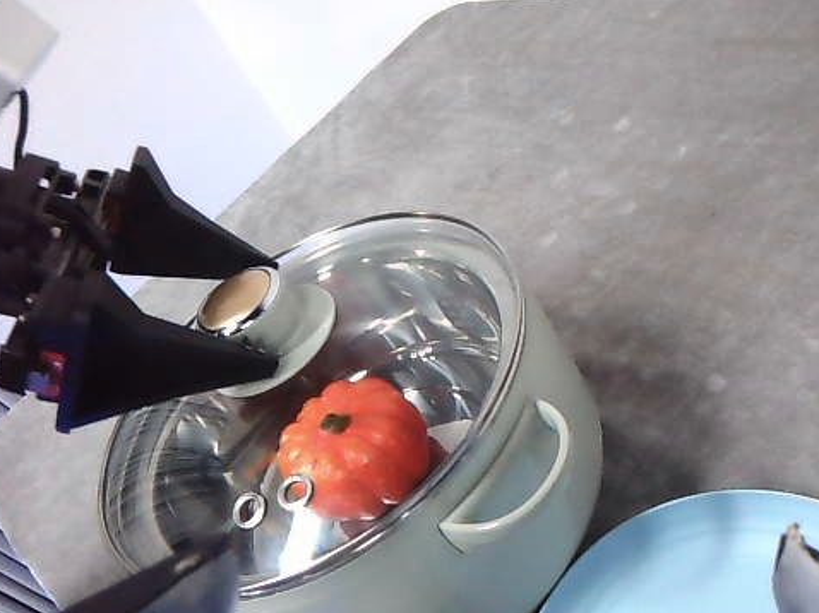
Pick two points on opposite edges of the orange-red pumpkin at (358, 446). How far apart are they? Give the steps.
Real size ≈ 6.8 cm
Opposite edges: (314, 488), (409, 401)
Size in the image = √((409 − 314)² + (488 − 401)²) = 129 px
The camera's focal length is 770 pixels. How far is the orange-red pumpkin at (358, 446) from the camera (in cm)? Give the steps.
Distance = focal length × real size / size in the image = 770 × 6.8 / 129 = 40.6 cm
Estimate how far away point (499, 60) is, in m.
0.83
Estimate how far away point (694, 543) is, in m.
0.39
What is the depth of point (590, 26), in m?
0.80
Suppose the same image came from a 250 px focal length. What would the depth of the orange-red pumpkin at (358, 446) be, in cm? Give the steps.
Distance = focal length × real size / size in the image = 250 × 6.8 / 129 = 13.2 cm
